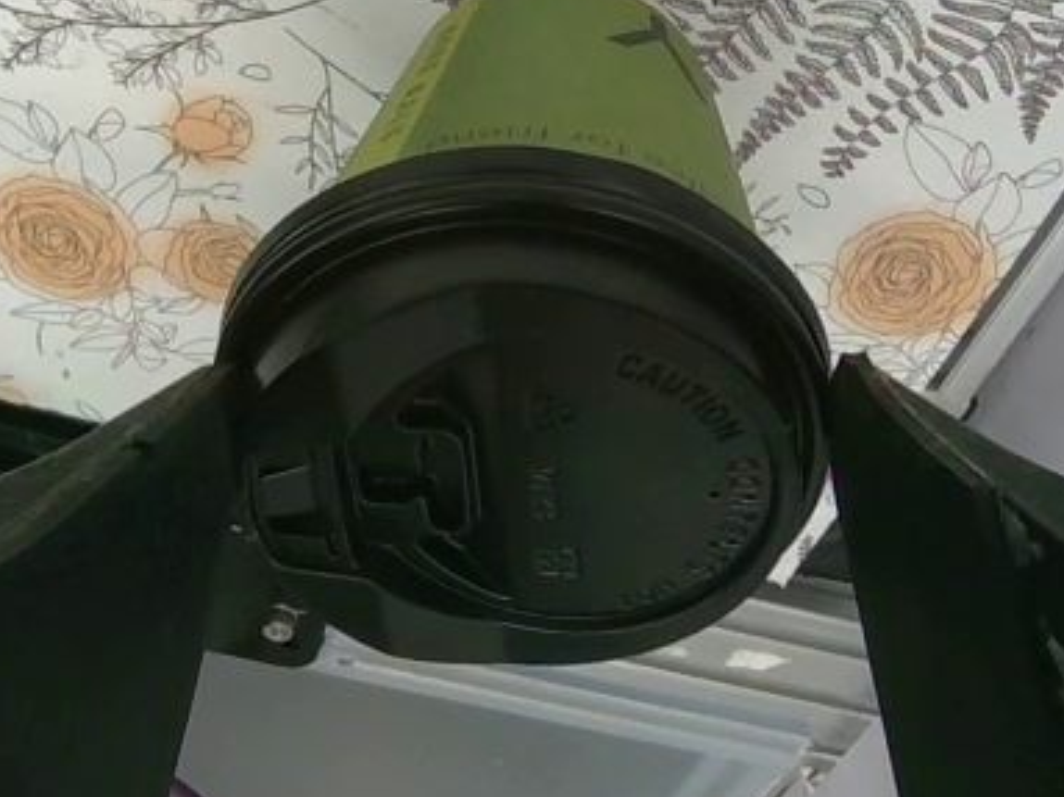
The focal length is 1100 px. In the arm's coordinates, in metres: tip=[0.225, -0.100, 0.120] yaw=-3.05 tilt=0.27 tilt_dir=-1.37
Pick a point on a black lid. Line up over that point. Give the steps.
Black lid: at (532, 420)
Where the gripper would land: (538, 385)
Offset right in the picture ≈ -0.001 m
Offset up in the picture ≈ 0.003 m
Picture right, in the arm's axes = (cos(yaw), sin(yaw)) = (cos(-3.05), sin(-3.05)) = (-0.996, -0.091)
Picture up, in the arm's axes = (-sin(yaw), cos(yaw)) = (0.091, -0.996)
Move = offset right × picture right + offset up × picture up = -0.001 × (-0.996, -0.091) + 0.003 × (0.091, -0.996) = (0.001, -0.003) m
Target = tip + move = (0.225, -0.100) + (0.001, -0.003) = (0.226, -0.103) m
Distance to move = √(0.001² + (-0.003)²) = 0.003 m
Already lined up (within 0.02 m)? 0.003 < 0.02, so yes
